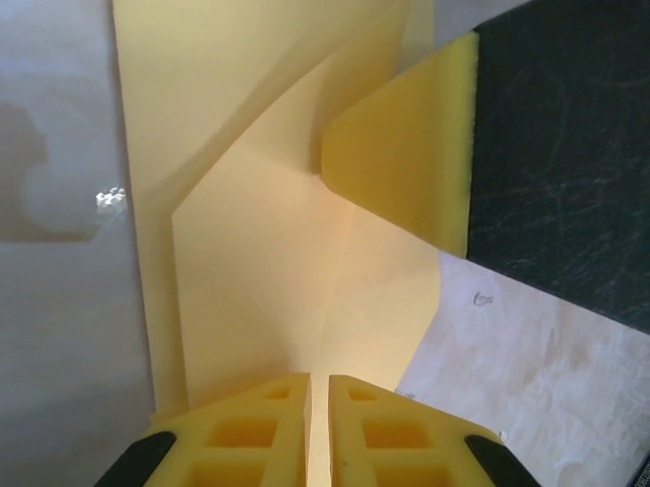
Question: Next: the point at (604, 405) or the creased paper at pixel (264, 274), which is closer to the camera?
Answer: The creased paper at pixel (264, 274) is closer to the camera.

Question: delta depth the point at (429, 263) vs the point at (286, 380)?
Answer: Approximately 2.0 inches.

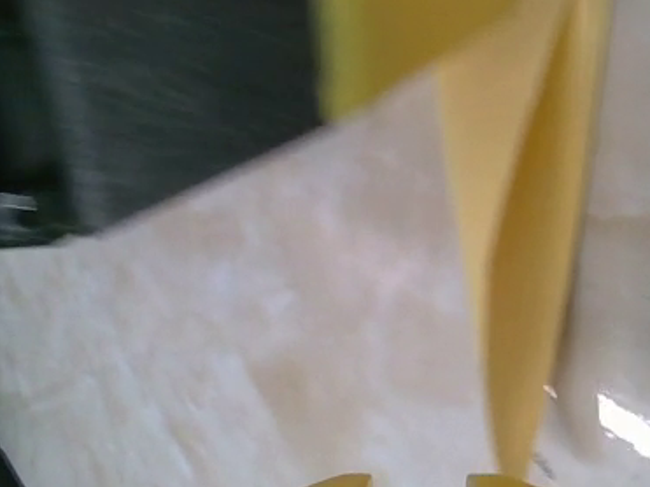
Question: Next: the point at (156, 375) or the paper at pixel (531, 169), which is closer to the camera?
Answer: The paper at pixel (531, 169) is closer to the camera.

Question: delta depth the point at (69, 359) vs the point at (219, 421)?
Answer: Approximately 3.5 inches.

